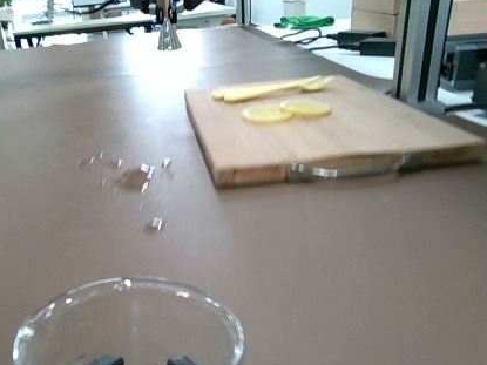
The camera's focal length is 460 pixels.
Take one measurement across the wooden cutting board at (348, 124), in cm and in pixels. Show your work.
Physical size ≈ 24.6 cm
Edge pixels: (197, 139), (433, 116)
Apparent size = √((433 − 197)² + (139 − 116)²) = 237 px
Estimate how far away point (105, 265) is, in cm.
29.8
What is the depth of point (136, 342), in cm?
13.7
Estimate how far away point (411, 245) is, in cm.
28.8
